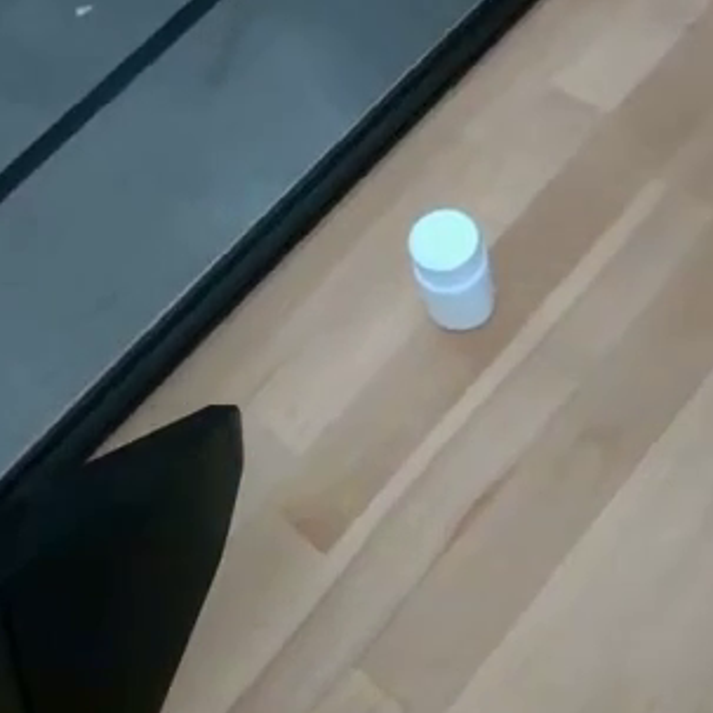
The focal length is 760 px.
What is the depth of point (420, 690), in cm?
36.1
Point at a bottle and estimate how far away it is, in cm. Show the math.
Location: (448, 252)
Edge pixels: (418, 278), (486, 261)
Size in the image = sqrt((486 - 418)^2 + (278 - 261)^2) = 70 px
Physical size: about 3.6 cm
Depth = focal length * physical size / size in the image = 760 * 3.6 / 70 = 39.1 cm
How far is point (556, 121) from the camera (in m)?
0.49
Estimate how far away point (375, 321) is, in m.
0.45
